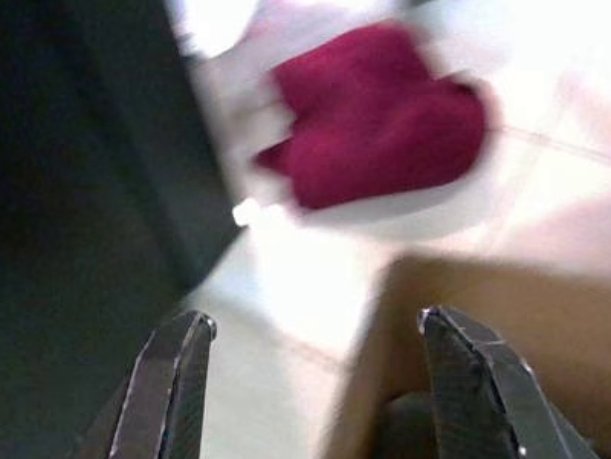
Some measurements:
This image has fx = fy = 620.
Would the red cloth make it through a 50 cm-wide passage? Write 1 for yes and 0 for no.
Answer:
1
